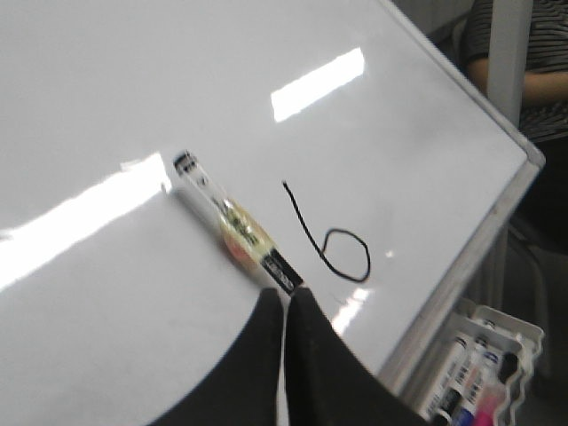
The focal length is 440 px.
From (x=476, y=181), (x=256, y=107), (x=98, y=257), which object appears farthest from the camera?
(x=476, y=181)

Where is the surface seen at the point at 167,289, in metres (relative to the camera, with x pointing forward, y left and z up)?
(0.257, 0.069, -0.055)

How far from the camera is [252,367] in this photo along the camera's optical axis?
0.248ft

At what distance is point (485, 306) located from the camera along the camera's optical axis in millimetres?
624

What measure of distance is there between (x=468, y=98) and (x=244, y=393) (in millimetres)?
515

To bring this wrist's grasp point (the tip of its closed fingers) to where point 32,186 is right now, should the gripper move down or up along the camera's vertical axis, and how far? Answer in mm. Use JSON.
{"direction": "up", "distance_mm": 38}

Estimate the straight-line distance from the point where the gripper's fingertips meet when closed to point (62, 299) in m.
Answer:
0.166

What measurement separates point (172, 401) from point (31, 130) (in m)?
0.180

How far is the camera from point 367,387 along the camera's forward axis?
0.234 ft

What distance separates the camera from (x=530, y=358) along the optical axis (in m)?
0.512

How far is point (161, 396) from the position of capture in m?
0.230

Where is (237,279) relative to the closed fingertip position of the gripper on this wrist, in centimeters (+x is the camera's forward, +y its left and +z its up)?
(16.2, 3.0, -2.0)

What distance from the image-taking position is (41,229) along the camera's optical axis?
24.5cm

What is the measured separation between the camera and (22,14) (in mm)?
303

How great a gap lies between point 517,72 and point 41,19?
1.552 feet

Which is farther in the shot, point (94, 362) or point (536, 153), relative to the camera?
point (536, 153)

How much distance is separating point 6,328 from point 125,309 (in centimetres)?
5.5

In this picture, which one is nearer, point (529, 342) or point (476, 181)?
point (476, 181)

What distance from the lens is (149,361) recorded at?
0.235m

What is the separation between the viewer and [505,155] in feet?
1.595

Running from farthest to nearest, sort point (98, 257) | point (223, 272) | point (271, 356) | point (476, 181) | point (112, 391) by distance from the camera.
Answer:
1. point (476, 181)
2. point (223, 272)
3. point (98, 257)
4. point (112, 391)
5. point (271, 356)

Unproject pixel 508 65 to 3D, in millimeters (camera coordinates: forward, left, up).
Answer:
(495, -252, 146)

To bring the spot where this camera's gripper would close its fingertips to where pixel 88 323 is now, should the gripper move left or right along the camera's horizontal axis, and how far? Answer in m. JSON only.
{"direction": "left", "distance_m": 0.103}

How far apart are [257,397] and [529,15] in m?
0.527

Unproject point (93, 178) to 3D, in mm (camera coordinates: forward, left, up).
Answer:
(272, 118, 10)

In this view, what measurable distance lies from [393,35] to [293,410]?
499 mm

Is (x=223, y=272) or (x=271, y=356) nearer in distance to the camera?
(x=271, y=356)
